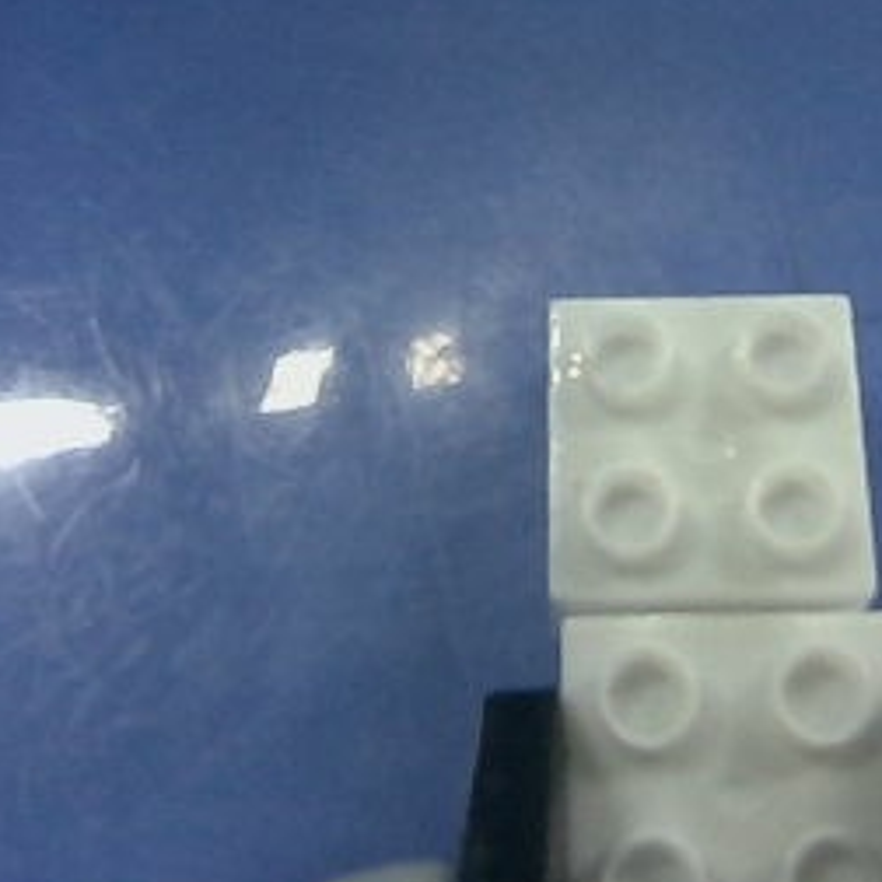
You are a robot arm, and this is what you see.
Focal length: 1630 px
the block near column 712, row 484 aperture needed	3.1 cm
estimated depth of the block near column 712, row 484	16.2 cm
